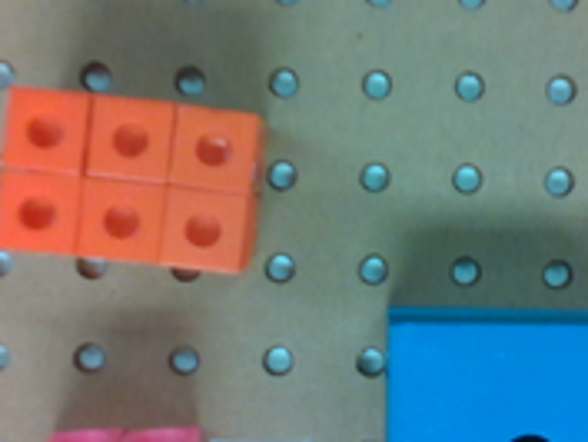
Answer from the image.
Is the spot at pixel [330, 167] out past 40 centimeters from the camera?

No.

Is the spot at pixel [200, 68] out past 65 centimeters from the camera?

No.

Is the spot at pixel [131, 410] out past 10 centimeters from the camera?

Yes.

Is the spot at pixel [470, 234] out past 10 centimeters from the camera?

Yes.

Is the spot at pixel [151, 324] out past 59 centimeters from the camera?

No.

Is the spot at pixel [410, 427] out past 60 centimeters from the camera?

No.

